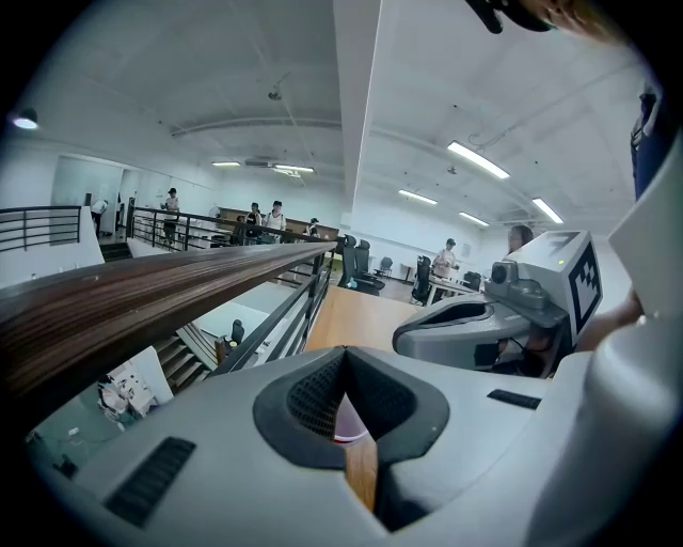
Operator: Is the point at (403,212) nearer the camera than the point at (351,181), or is it the reverse?
Robot: point at (351,181)
Operator: Is the point at (471,306) nearer the camera than the point at (464,245), or is it the reverse?
Robot: point at (471,306)
Operator: Is the point at (403,275) nearer the camera than the point at (427,170), or is it the reverse?
Robot: point at (427,170)
Operator: Judging from the image, how far is the point at (427,170) from the point at (442,189), in centimetres? Just the number.
Robot: 118
Operator: How far does the camera sit from the point at (442,189), in centimetres? Just the number.
Robot: 449
Operator: how far is the point at (351,181) from the point at (471,306) in real life
Measure in centimetres. Just the number.
Robot: 325
